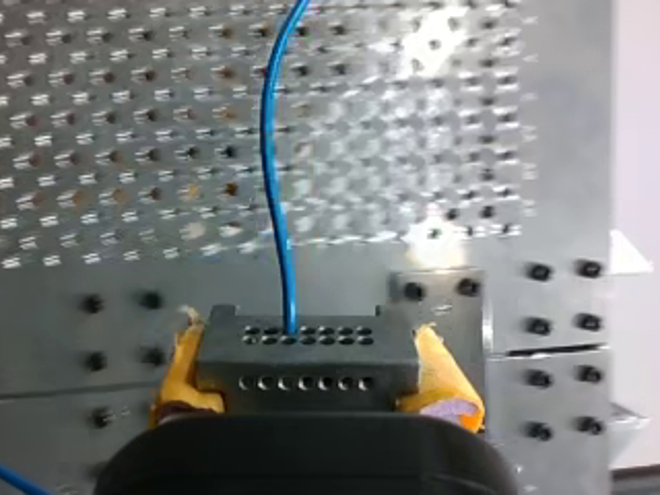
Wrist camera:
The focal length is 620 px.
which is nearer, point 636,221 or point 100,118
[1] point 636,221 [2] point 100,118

2

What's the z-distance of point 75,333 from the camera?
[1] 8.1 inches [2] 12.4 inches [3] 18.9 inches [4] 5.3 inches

2

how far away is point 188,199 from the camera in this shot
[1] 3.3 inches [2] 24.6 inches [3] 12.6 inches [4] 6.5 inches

3

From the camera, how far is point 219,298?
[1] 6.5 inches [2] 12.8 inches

2

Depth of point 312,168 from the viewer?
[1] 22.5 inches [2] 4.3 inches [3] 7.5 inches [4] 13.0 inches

4

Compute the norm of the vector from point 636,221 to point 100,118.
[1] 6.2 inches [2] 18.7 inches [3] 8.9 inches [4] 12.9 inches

4

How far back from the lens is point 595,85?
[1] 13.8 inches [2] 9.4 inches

1

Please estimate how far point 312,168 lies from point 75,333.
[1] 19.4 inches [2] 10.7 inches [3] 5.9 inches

3

